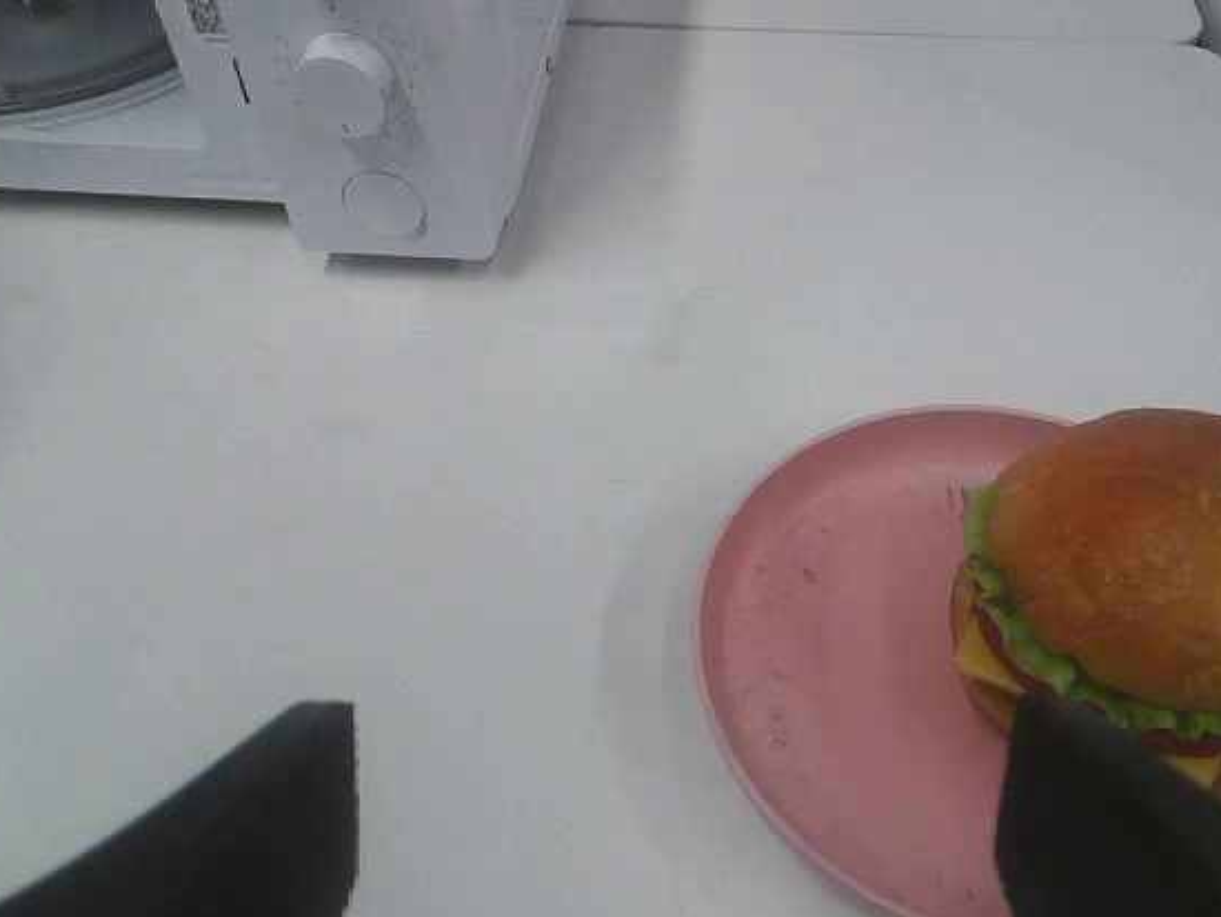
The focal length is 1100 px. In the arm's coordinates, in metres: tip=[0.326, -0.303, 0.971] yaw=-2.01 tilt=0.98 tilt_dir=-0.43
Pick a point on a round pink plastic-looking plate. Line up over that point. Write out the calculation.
Round pink plastic-looking plate: at (858, 669)
Where the gripper would land: below the image
Gap right in the image ≈ 0.068 m
Gap up in the image ≈ 0.129 m
Image right, in the arm's axes = (cos(yaw), sin(yaw)) = (cos(-2.01), sin(-2.01)) = (-0.425, -0.905)
Image up, in the arm's axes = (-sin(yaw), cos(yaw)) = (0.905, -0.425)
Move = gap right × image right + gap up × image up = 0.068 × (-0.425, -0.905) + 0.129 × (0.905, -0.425) = (0.088, -0.116) m
Goal = tip + move = (0.326, -0.303) + (0.088, -0.116) = (0.414, -0.419) m
Distance to move = √(0.088² + (-0.116)²) = 0.146 m
Already lined up (within 0.02 m)? 0.146 ≥ 0.02, so no
